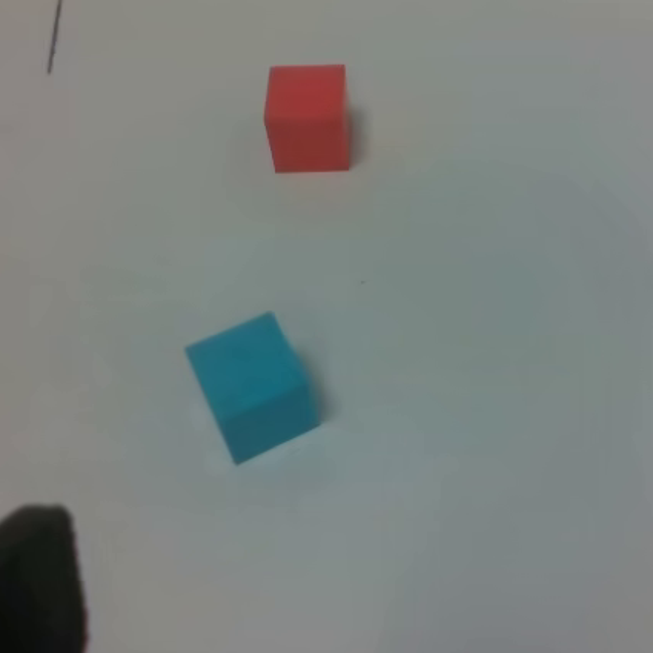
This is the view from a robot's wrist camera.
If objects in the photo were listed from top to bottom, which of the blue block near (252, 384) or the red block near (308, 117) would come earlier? the red block
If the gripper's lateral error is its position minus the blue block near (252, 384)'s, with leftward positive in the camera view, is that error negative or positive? negative
